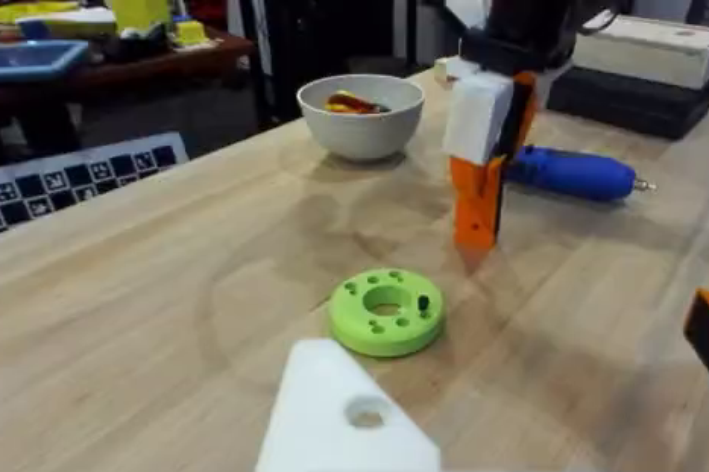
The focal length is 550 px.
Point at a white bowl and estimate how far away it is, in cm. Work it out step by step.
Location: (365, 137)
Edge pixels: (304, 117), (419, 117)
Size in the image = 419 − 304 = 115 px
Real size ≈ 13.1 cm
Distance from the camera = focal length × real size / size in the image = 550 × 13.1 / 115 = 62.7 cm
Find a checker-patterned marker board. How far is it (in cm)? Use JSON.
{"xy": [9, 195], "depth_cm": 121.7}
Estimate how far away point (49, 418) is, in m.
0.354
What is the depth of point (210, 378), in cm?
38.4
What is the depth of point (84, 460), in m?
0.329
